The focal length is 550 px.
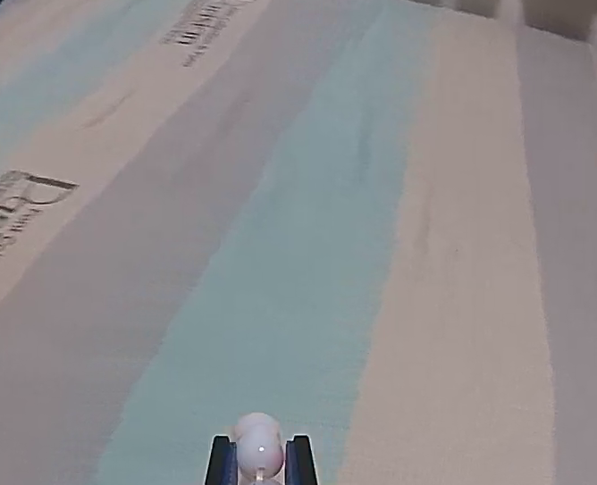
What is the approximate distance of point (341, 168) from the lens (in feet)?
1.97

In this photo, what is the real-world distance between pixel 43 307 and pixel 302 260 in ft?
0.73

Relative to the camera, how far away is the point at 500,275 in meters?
0.49

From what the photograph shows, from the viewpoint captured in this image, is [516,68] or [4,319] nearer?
[4,319]

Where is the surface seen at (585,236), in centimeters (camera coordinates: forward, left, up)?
(55.5, -31.9, 1.6)

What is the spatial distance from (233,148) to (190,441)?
0.36m

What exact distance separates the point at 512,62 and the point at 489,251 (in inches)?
19.62

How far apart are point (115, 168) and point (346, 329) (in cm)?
31.9

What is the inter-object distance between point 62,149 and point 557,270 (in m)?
0.56

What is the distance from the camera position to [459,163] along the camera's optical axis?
631 millimetres

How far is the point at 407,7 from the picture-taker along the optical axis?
0.98 meters

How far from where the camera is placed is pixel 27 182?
0.55 m

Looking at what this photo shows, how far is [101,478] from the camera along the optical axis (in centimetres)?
30.5

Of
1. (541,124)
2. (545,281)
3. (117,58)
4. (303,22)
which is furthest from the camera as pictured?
(303,22)

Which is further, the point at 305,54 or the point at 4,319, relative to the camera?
the point at 305,54

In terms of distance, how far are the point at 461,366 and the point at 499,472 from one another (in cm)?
9.3

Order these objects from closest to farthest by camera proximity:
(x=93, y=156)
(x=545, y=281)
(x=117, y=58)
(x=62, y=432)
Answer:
(x=62, y=432) → (x=545, y=281) → (x=93, y=156) → (x=117, y=58)

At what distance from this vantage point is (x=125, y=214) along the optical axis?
51.3cm

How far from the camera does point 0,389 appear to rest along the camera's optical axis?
34.5 centimetres

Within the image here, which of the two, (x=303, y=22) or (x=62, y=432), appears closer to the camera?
(x=62, y=432)

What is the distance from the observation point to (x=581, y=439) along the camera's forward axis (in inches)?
13.94

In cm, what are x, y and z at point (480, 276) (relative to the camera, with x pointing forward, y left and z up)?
(48.7, -16.7, -2.8)

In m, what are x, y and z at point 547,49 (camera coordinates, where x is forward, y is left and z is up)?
(0.906, -0.458, 0.369)
